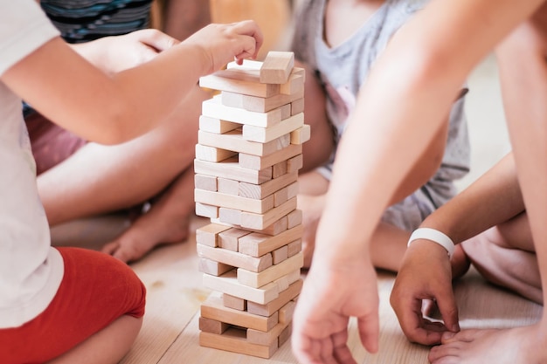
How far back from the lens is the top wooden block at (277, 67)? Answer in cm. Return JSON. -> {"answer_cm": 102.9}
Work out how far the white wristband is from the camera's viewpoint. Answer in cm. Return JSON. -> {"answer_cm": 114.4}
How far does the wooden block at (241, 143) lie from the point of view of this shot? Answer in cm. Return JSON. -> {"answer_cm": 104.5}
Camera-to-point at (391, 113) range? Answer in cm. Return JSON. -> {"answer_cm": 82.7}
